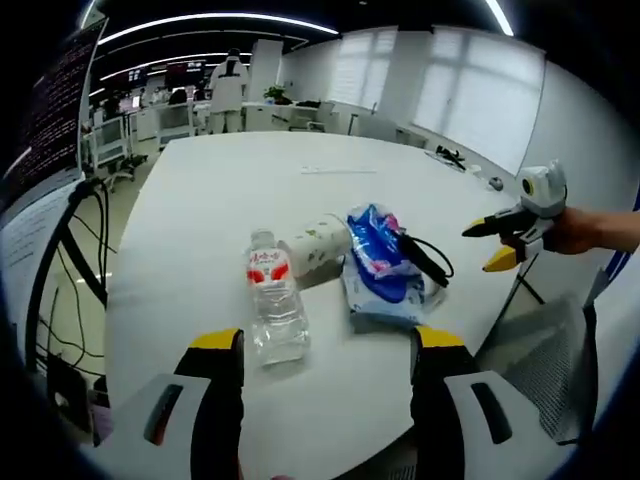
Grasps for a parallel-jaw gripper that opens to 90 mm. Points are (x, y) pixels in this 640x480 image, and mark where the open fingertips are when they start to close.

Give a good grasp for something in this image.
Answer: [[242, 266], [304, 280]]

